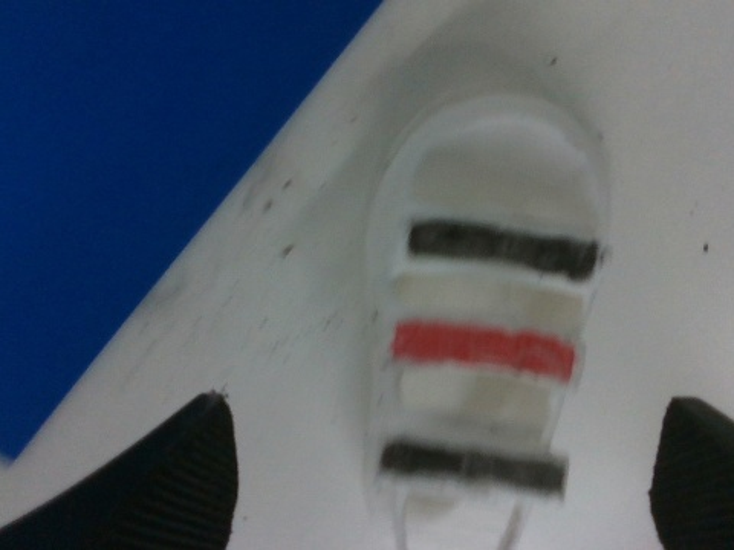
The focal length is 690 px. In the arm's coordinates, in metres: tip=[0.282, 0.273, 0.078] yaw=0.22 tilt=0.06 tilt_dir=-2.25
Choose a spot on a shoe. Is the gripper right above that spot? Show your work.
Shoe: pixel (483, 327)
Spot straight below the gripper: (443, 365)
Gap right in the image ≈ 0.008 m
Gap up in the image ≈ 0.008 m
Image right, in the arm's axes = (cos(yaw), sin(yaw)) = (cos(0.22), sin(0.22)) = (0.976, 0.218)
Image up, in the arm's axes = (-sin(yaw), cos(yaw)) = (-0.218, 0.976)
Move = gap right × image right + gap up × image up = 0.008 × (0.976, 0.218) + 0.008 × (-0.218, 0.976) = (0.006, 0.010) m
Goal = tip + move = (0.282, 0.273) + (0.006, 0.010) = (0.288, 0.283) m
Length of the move = √(0.006² + 0.010²) = 0.012 m
Lined up (within 0.02 m)? 0.012 < 0.02, so yes
